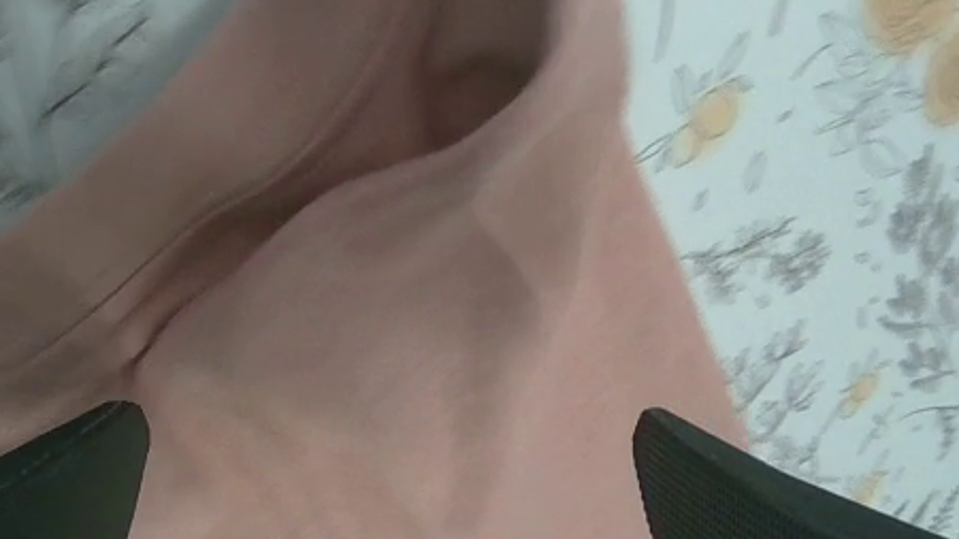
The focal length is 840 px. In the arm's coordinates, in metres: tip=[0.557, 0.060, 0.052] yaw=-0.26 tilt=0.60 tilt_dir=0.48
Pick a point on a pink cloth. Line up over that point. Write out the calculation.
Pink cloth: pixel (371, 267)
Spot straight below the gripper: (338, 372)
Error right in the image ≈ 0.008 m
Error up in the image ≈ 0.021 m
Image right, in the arm's axes = (cos(yaw), sin(yaw)) = (cos(-0.26), sin(-0.26)) = (0.966, -0.257)
Image up, in the arm's axes = (-sin(yaw), cos(yaw)) = (0.257, 0.966)
Move = error right * image right + error up * image up = 0.008 * (0.966, -0.257) + 0.021 * (0.257, 0.966) = (0.013, 0.018) m
New position = tip + move = (0.557, 0.060) + (0.013, 0.018) = (0.570, 0.078) m
Length of the move = sqrt(0.013^2 + 0.018^2) = 0.022 m
Lined up before moving (within 0.02 m)? 0.022 >= 0.02, so no
